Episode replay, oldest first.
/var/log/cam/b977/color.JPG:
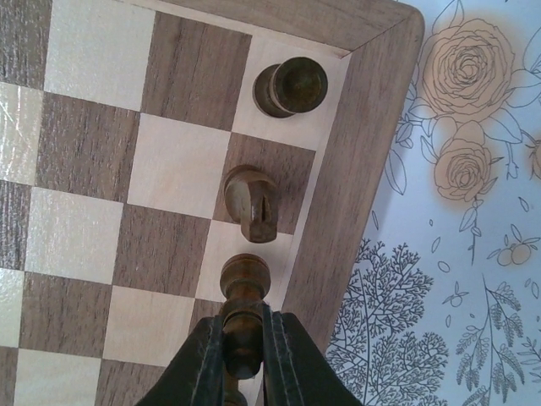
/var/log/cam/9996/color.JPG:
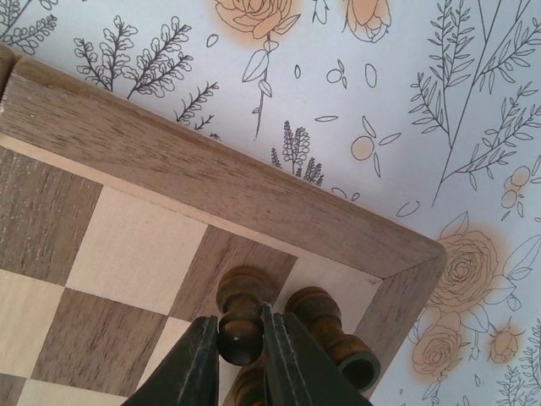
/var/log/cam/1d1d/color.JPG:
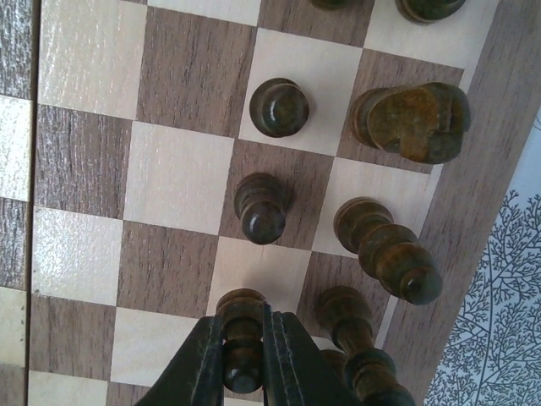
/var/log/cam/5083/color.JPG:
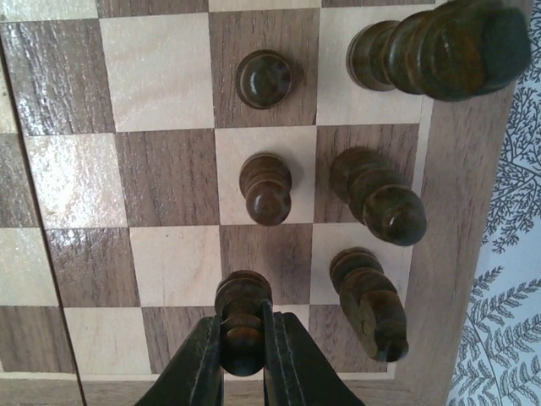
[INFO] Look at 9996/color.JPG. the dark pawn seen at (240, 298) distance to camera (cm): 9.9
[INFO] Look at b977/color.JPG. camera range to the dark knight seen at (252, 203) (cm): 9.0
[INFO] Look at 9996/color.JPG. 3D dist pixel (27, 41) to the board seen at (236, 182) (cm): 7.2
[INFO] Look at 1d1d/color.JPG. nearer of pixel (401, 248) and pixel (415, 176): pixel (401, 248)
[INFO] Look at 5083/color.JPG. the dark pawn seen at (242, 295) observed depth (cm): 10.0
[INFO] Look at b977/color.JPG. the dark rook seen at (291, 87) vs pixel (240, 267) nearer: dark rook seen at (291, 87)
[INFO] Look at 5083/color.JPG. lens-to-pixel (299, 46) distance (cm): 10.0
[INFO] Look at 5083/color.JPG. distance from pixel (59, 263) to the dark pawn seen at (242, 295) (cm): 6.7
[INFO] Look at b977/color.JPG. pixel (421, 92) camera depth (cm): 15.3
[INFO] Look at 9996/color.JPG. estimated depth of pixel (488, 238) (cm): 16.7
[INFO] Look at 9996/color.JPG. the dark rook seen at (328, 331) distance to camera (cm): 10.0
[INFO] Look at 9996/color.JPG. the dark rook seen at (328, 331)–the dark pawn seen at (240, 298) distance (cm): 2.6
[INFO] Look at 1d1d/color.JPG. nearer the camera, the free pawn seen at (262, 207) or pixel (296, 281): free pawn seen at (262, 207)
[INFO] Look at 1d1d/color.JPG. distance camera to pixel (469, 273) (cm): 12.4
